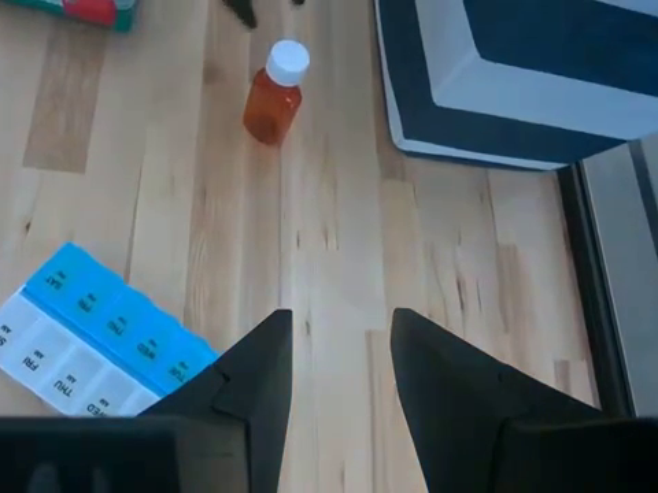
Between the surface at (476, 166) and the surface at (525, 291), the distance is fourteen centimetres.
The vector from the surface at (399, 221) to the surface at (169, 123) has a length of twenty-three centimetres.
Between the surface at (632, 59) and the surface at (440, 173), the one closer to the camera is the surface at (632, 59).
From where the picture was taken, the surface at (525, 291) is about forty-seven centimetres away.
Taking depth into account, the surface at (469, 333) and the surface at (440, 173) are seventeen centimetres apart.
